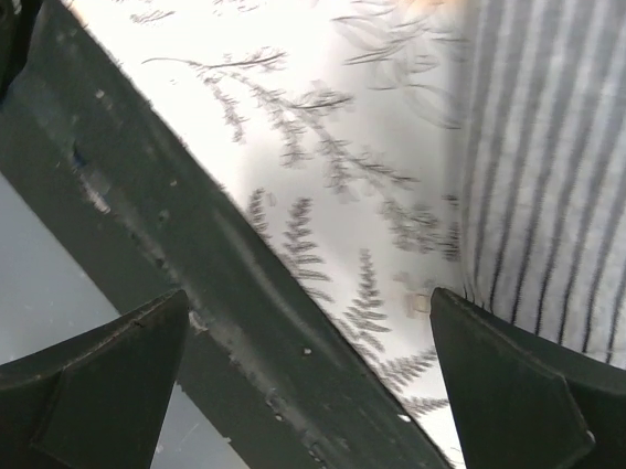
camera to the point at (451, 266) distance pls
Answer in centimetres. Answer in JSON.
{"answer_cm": 14.5}
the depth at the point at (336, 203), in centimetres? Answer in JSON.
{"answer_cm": 15.5}
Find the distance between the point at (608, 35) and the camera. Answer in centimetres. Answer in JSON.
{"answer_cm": 9.8}
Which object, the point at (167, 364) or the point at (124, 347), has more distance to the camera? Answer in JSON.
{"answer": "point at (167, 364)"}
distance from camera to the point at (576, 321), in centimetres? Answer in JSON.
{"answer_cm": 12.0}
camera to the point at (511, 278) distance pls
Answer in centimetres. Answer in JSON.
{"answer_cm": 12.6}
